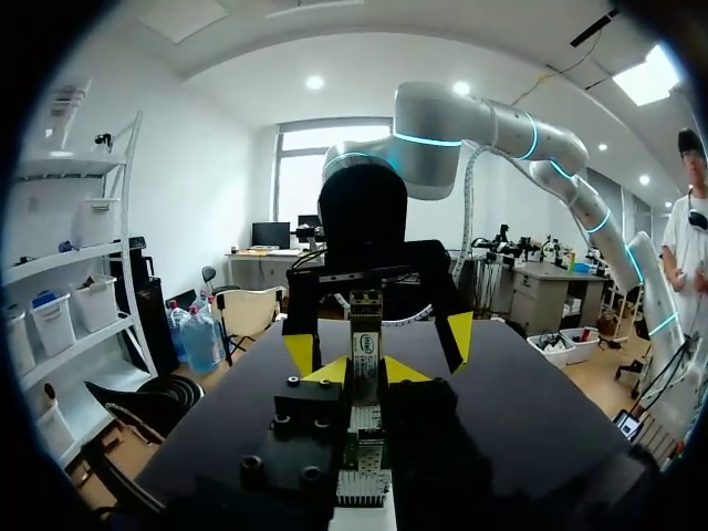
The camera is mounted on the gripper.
Report the depth value at point [464, 415]. -> Measured from the camera, point [464, 415] is 11 inches away.
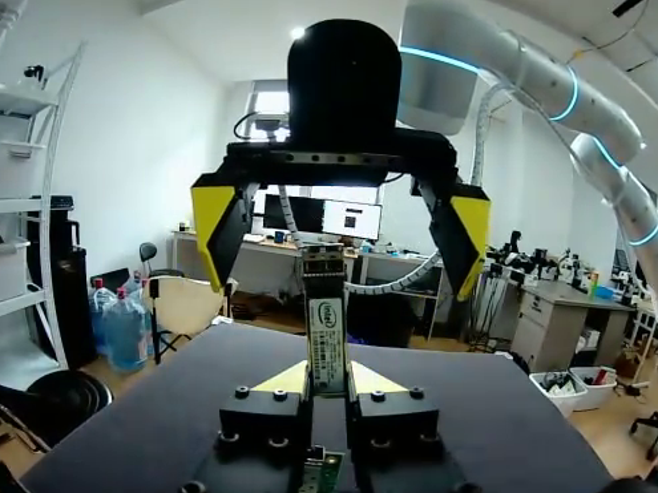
Report the depth value at the upright optical module at pixel [326, 314]. -> Measured from the camera, the upright optical module at pixel [326, 314] is 4 inches away.
